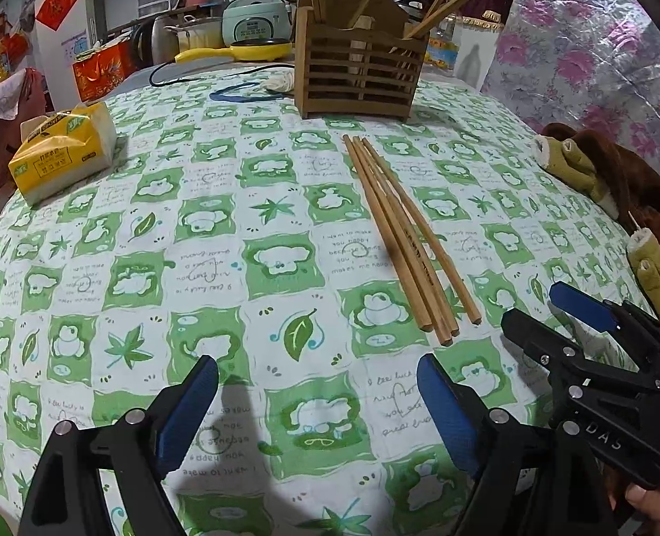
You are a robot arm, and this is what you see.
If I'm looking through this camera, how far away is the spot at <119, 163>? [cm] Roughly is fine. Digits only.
22
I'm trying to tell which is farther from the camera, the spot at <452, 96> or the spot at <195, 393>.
spot at <452, 96>
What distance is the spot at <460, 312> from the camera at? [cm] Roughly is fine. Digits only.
16
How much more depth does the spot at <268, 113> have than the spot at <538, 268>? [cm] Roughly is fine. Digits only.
10
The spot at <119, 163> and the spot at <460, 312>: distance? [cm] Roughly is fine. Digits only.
33
